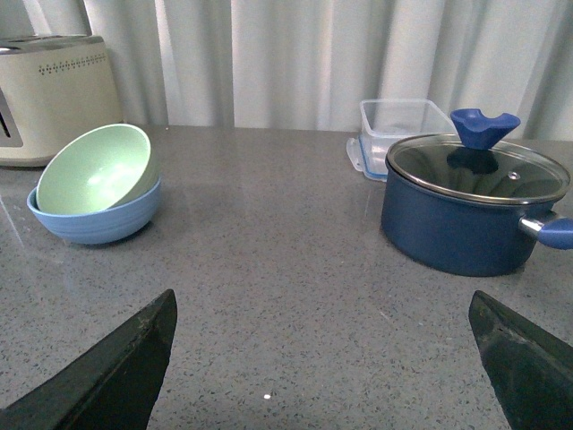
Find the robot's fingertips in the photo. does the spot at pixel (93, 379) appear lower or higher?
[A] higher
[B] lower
[B]
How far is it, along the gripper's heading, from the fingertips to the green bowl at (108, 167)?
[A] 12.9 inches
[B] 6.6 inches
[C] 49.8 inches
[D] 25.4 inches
[A]
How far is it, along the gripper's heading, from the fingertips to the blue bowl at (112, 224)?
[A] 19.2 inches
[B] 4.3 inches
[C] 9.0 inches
[C]
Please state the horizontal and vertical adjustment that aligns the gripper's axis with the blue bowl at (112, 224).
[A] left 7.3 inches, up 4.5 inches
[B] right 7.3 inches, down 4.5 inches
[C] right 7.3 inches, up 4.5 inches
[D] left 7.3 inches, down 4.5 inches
[D]
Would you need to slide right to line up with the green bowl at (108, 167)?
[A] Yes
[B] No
[B]
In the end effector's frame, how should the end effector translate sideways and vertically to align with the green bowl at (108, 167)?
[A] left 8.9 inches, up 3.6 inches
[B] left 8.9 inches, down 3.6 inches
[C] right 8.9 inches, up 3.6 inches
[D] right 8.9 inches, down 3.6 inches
[B]
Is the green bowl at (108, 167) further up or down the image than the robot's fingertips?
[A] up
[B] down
[A]
